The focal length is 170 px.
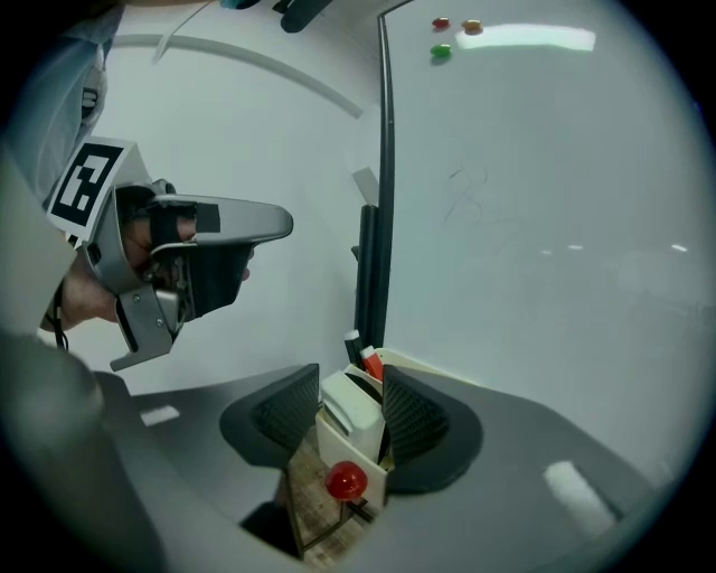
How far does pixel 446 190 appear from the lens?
5.31 inches

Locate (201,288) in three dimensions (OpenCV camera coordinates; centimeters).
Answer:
(-13.7, 0.3, 11.8)

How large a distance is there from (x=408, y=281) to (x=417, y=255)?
0.091ft

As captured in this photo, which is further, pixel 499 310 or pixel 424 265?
pixel 424 265

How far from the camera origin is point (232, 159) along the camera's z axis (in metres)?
0.50

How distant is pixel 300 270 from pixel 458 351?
0.75 metres

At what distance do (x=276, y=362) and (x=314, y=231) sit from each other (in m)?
0.67

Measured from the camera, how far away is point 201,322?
1.684 ft

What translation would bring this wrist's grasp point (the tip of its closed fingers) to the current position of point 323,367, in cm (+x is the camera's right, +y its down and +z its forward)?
(-19.1, 43.5, 81.8)

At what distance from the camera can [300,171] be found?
714 mm

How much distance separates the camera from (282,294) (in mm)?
735

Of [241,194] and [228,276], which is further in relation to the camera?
[241,194]

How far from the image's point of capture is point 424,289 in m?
0.16

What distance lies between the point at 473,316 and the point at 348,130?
1.26 meters

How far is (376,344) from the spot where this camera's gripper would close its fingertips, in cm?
9.4

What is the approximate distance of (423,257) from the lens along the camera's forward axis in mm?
158

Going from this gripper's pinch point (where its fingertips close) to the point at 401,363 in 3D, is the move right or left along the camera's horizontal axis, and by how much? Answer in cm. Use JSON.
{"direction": "right", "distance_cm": 5.5}

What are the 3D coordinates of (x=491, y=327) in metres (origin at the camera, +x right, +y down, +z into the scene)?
(0.113, 0.036, 0.119)

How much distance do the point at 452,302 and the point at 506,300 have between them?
4.6cm

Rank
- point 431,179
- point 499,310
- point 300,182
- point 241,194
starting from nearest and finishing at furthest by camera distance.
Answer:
point 499,310 → point 431,179 → point 241,194 → point 300,182

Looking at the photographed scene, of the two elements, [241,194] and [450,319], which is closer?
[450,319]

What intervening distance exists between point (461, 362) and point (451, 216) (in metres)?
0.14

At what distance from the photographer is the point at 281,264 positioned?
0.72 m

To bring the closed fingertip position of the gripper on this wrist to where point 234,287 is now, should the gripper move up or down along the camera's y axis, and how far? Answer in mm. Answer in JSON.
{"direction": "up", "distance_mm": 51}

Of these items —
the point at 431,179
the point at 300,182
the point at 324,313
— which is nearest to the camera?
the point at 431,179

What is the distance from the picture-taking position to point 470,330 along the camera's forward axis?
132mm

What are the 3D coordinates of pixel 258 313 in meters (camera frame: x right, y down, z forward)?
(-0.428, 0.127, 0.668)
